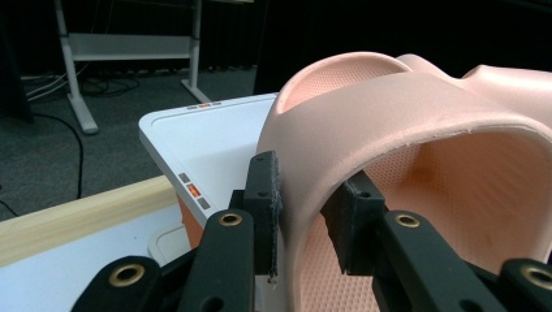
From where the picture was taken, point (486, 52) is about 103.7 cm away.
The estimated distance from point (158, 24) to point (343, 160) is 216.4 cm.
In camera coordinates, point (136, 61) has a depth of 208.6 cm.
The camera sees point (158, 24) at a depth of 188.0 cm.
